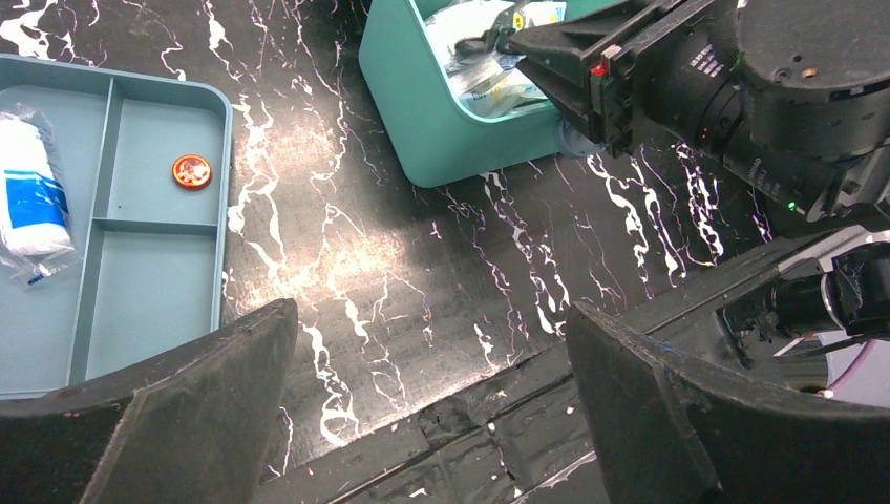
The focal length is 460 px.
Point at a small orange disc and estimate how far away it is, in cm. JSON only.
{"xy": [191, 171], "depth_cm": 33.0}
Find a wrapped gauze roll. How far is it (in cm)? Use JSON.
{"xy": [33, 189], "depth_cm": 27.2}
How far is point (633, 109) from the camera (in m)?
0.261
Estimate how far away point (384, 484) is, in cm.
33.4
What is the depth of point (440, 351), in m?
0.370
